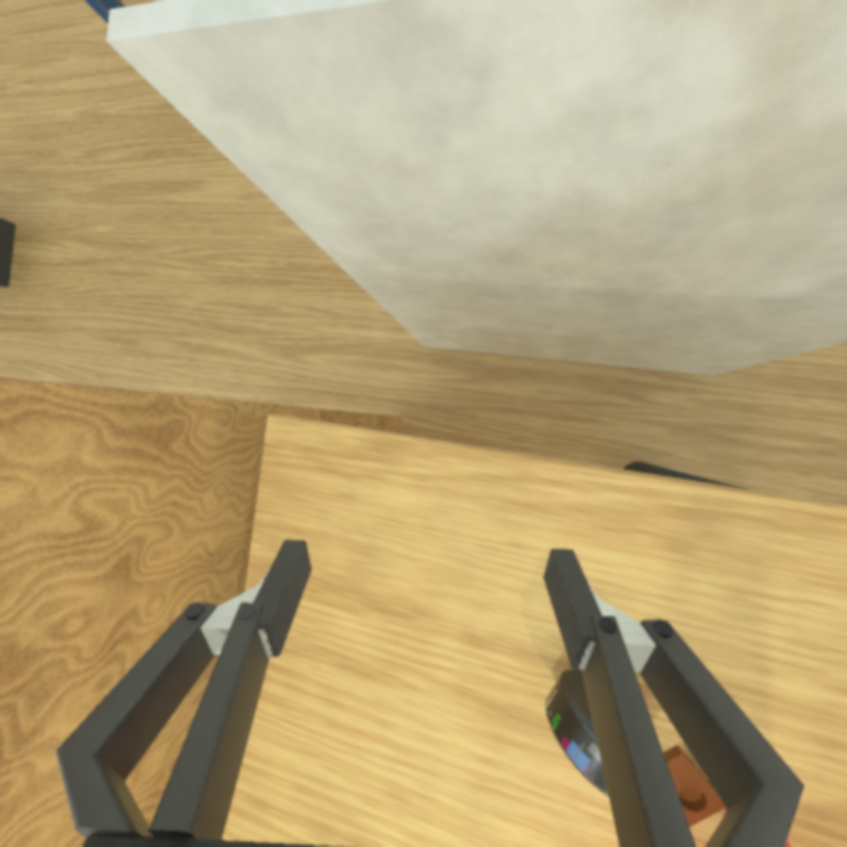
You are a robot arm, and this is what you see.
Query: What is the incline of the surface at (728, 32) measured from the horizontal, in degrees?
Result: 90
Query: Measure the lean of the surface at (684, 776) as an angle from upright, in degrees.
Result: 90
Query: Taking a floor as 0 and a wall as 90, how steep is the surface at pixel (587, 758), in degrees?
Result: 27
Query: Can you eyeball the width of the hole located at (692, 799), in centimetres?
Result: 2.2
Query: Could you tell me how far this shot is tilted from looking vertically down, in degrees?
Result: 13
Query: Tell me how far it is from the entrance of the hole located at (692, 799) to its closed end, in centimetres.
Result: 0.8
